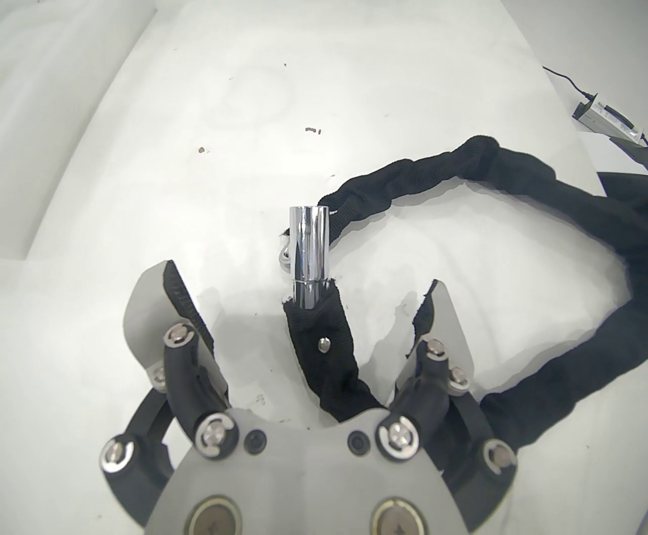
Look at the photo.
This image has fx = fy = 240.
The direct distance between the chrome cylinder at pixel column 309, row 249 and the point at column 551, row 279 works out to 5.8 in.
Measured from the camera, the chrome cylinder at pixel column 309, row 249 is 4.5 in away.
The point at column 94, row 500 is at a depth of 4.5 in.
